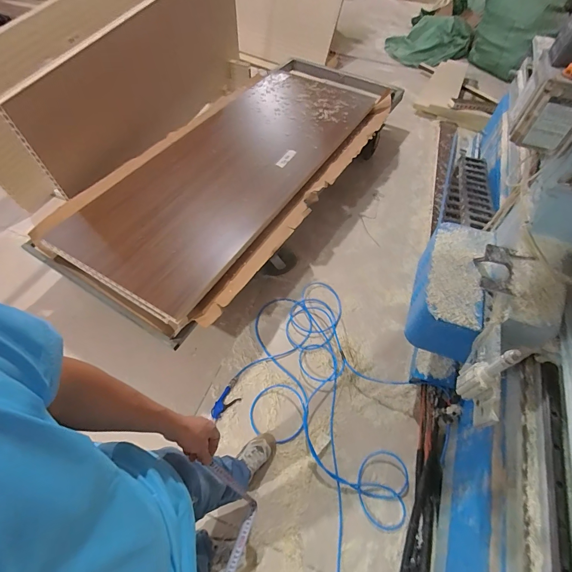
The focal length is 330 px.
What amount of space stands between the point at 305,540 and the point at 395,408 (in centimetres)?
60.9

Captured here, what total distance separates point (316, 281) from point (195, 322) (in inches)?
29.37

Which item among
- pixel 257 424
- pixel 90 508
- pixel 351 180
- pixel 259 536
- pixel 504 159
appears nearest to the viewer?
pixel 90 508

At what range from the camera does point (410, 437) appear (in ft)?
4.452

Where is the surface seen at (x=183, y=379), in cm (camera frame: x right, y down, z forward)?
(-46.7, 42.8, 150.7)

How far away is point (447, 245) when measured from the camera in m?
1.052

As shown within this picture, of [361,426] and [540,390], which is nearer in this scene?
[540,390]

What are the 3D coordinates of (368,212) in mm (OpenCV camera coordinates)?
(526, -471, 2115)

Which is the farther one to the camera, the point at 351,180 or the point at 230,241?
the point at 351,180

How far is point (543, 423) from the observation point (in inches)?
31.92

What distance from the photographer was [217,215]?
1.545 meters

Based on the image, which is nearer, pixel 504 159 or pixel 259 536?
pixel 259 536

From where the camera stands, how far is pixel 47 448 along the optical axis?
256 mm

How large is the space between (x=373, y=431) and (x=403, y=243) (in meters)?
1.065

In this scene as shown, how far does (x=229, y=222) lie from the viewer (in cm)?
152.3

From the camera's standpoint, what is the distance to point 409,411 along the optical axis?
4.705 ft

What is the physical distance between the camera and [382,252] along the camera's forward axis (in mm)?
1915

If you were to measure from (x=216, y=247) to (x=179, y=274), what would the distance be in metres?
0.200

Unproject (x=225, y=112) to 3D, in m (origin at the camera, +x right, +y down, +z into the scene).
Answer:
(-0.366, -1.042, 1.993)

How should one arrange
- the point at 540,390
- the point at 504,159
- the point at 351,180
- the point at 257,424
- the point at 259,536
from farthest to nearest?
the point at 351,180, the point at 504,159, the point at 257,424, the point at 259,536, the point at 540,390

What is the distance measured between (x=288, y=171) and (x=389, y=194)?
2.791ft

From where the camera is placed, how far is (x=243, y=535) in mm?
736

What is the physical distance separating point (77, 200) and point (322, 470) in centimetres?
163.6
